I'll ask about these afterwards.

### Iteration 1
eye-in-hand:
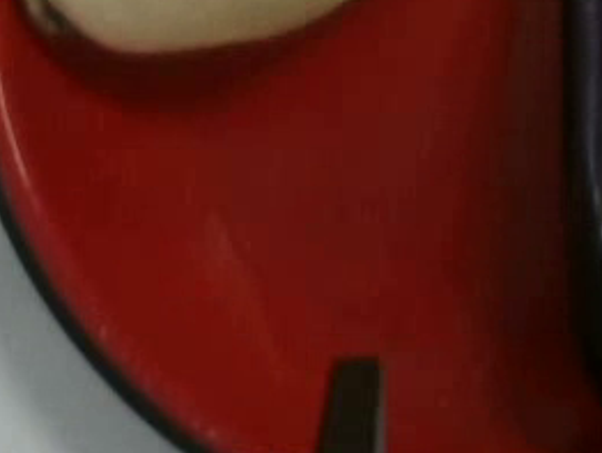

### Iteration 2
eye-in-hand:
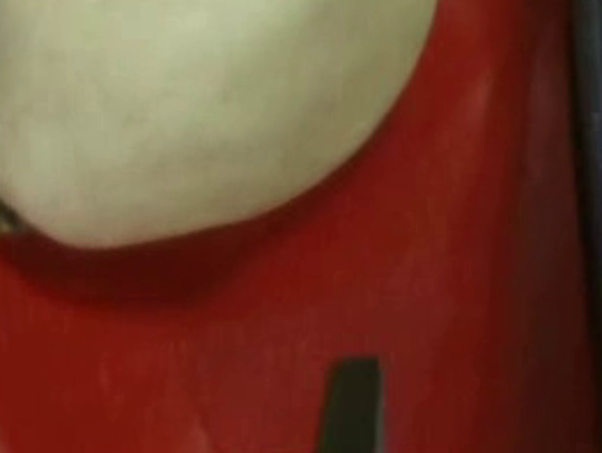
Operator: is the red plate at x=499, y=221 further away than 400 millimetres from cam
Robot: No.
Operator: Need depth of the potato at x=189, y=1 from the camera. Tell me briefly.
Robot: That's 213 millimetres.
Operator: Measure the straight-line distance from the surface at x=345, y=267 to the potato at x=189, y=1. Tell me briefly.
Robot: Approximately 67 millimetres.
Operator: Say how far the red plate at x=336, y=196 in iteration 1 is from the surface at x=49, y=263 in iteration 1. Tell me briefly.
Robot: It's about 60 millimetres.
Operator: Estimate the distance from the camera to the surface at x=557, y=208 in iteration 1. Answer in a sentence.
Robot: The camera is 271 millimetres from the surface at x=557, y=208 in iteration 1.
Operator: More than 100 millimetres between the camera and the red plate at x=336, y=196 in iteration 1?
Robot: Yes.
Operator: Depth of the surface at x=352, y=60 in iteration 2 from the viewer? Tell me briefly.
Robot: I'd say 227 millimetres.
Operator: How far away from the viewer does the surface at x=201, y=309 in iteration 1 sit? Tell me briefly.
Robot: About 270 millimetres from the camera.
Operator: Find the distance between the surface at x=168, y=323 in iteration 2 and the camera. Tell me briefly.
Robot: Approximately 261 millimetres.
